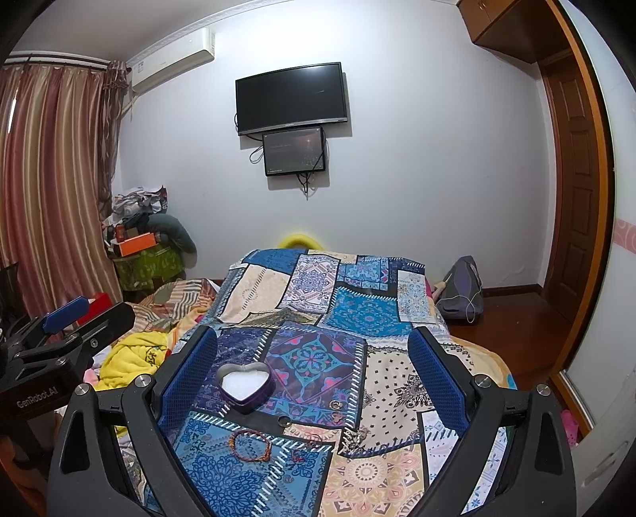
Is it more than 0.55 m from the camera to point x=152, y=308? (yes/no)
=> yes
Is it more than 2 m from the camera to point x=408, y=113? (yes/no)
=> no
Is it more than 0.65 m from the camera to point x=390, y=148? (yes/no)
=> yes
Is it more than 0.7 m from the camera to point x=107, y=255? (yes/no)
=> yes
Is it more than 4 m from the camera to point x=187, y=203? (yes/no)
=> no
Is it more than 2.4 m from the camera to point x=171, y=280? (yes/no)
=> no
